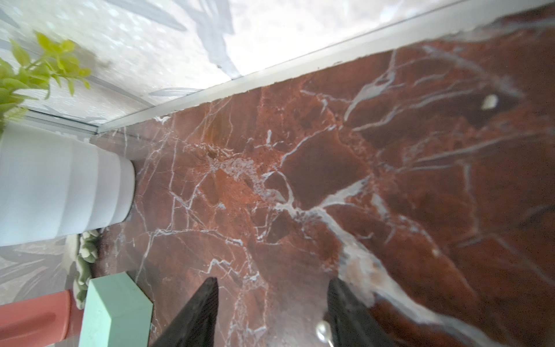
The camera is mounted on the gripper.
Could you work out how far sideways the hand needs to shift to line up with the mint-green cardboard box seen at (118, 306)? Report lengths in cm. Reply in plain English.
Answer: For the mint-green cardboard box seen at (118, 306): 15.1 cm to the left.
From what the wrist cam shows, up or down to be dead-on the mint-green cardboard box seen at (118, 306)? Tell me briefly.
Answer: Down in the wrist-cam view.
With 2 cm more along my pointing direction, would I still be short of the mint-green cardboard box seen at (118, 306)? (Y/N)
Answer: Y
